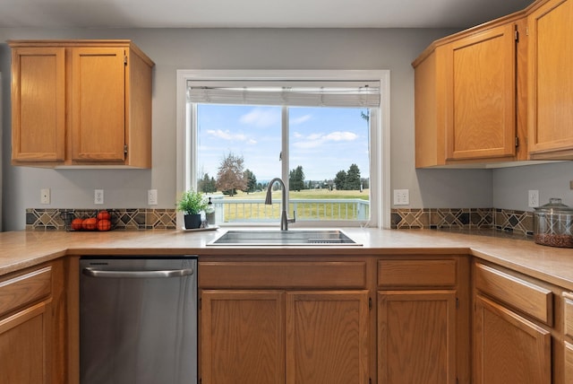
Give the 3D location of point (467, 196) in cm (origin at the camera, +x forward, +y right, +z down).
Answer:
(249, 135, 4)

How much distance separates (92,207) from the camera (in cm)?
249

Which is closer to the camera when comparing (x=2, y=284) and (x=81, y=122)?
(x=2, y=284)

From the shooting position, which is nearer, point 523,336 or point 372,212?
point 523,336

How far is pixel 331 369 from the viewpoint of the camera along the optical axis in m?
1.74

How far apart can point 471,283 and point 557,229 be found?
0.53m

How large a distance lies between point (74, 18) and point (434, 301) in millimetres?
2934

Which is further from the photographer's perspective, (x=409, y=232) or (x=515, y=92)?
(x=409, y=232)

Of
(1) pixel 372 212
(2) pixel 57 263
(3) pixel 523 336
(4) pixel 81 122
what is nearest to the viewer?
(3) pixel 523 336

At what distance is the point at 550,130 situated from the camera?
63.2 inches

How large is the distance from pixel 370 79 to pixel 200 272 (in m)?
1.81

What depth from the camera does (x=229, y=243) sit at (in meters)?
1.88

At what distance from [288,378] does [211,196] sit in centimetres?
138

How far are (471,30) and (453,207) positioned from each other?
3.91 feet

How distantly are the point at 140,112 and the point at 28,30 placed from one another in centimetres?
113

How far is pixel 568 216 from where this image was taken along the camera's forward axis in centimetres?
172

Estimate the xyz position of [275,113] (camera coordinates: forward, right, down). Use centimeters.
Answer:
(259, -9, -61)

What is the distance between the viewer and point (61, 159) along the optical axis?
2.11m

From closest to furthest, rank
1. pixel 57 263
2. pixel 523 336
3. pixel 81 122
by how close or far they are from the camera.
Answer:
pixel 523 336
pixel 57 263
pixel 81 122

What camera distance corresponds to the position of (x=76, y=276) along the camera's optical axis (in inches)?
69.6

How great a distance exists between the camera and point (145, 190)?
2492 millimetres

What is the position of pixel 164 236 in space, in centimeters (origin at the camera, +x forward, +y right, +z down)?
(216, -79, 29)

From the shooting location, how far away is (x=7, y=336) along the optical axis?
55.2 inches
